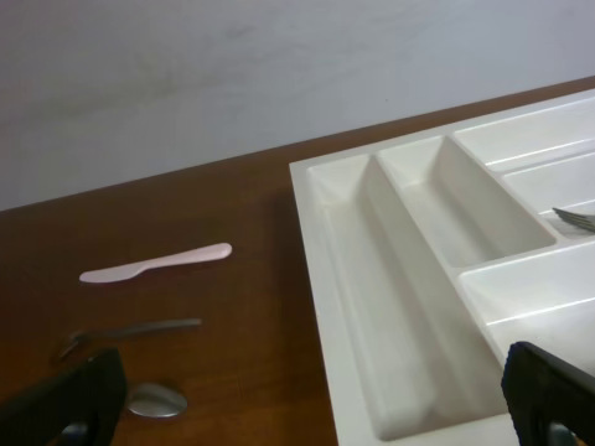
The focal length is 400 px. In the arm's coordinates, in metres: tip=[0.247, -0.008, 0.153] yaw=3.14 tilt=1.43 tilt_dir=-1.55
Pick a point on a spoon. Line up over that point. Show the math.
Spoon: at (158, 402)
Spot straight below the gripper: below the image
Offset right in the image ≈ -0.143 m
Offset up in the image ≈ 0.101 m
Image right, in the arm's axes = (cos(yaw), sin(yaw)) = (cos(3.14), sin(3.14)) = (-1.000, 0.002)
Image up, in the arm's axes = (-sin(yaw), cos(yaw)) = (-0.002, -1.000)
Move = offset right · image right + offset up · image up = -0.143 · (-1.000, 0.002) + 0.101 · (-0.002, -1.000) = (0.143, -0.101) m
Goal = tip + move = (0.247, -0.008) + (0.143, -0.101) = (0.390, -0.109) m
Length of the move = √(0.143² + (-0.101)²) = 0.175 m
Lined up already (within 0.02 m)? 0.175 ≥ 0.02, so no
